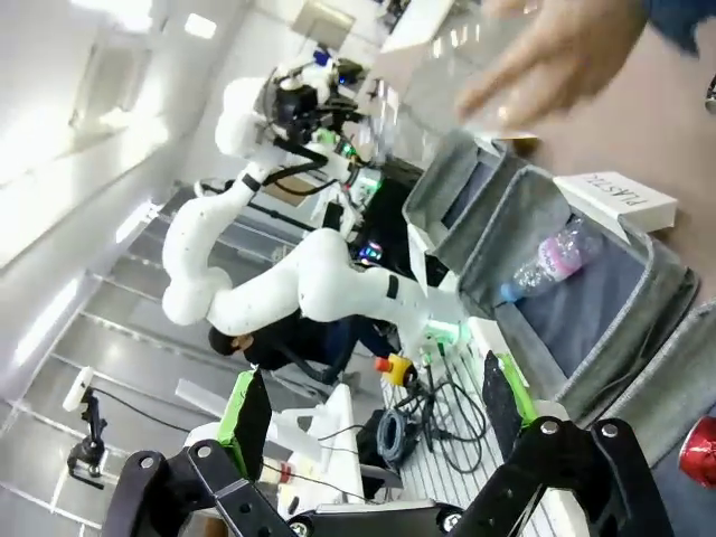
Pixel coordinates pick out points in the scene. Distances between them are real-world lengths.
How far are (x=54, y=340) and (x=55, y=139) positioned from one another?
1600 millimetres

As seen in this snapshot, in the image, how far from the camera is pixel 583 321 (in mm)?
453

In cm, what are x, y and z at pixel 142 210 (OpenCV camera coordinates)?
(-246.5, -75.9, 418.4)

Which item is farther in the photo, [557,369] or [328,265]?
[328,265]

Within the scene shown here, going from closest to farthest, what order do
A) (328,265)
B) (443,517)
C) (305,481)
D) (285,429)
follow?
(443,517)
(328,265)
(285,429)
(305,481)

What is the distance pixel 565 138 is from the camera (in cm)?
58.9

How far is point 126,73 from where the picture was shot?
8.640 feet

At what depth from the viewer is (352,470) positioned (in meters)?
0.930

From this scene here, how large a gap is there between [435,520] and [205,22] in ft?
15.676

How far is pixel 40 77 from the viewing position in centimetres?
162.2

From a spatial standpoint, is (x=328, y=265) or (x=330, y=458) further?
(x=330, y=458)

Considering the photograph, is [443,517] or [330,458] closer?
[443,517]

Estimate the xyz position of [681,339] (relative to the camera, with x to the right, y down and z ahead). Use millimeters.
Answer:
(253, 49, 246)

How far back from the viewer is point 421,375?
0.996 meters

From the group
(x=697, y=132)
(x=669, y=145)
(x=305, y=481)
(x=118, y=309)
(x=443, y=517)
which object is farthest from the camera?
(x=118, y=309)

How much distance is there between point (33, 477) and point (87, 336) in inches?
52.83

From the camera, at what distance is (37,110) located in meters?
1.733

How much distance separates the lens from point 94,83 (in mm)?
2245

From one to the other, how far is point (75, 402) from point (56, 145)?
256.0 centimetres

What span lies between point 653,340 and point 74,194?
134.51 inches

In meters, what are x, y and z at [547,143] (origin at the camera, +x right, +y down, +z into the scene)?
(0.329, -0.232, 0.634)

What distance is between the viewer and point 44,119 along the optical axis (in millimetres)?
1844

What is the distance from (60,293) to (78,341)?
1.435 ft
